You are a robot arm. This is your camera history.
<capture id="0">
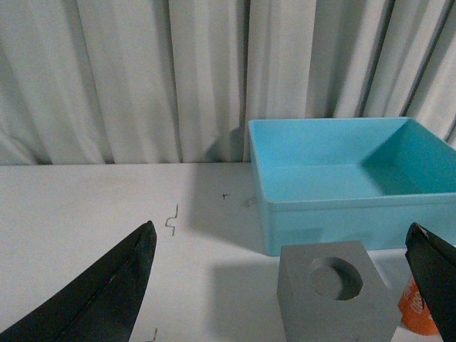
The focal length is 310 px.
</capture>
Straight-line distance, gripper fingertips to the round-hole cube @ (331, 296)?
0.229 m
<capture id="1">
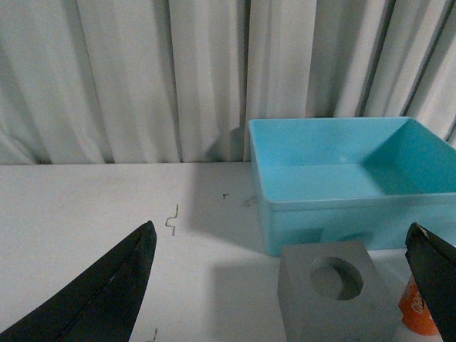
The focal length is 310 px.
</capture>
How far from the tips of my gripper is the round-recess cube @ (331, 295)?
0.229 m
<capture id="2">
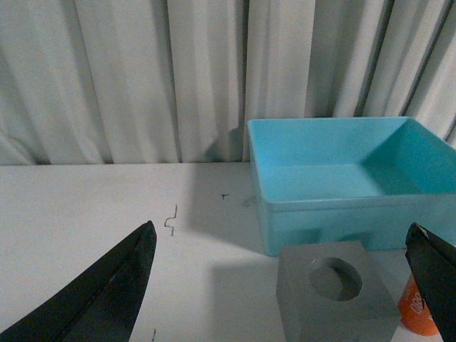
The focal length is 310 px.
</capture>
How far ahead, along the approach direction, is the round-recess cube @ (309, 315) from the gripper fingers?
0.084 m
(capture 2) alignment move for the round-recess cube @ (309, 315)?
0.045 m to the right, 0.177 m down
